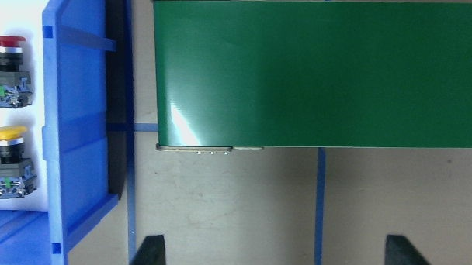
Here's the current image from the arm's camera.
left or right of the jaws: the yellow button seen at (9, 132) Left, I think.
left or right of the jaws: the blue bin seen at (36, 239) Left, I think.
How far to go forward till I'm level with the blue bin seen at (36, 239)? Estimated 0.197 meters.
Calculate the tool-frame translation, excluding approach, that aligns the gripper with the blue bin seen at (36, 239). Shift 0.233 meters to the left and 0.095 meters down.
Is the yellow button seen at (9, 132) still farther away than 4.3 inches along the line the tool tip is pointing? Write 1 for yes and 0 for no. 1
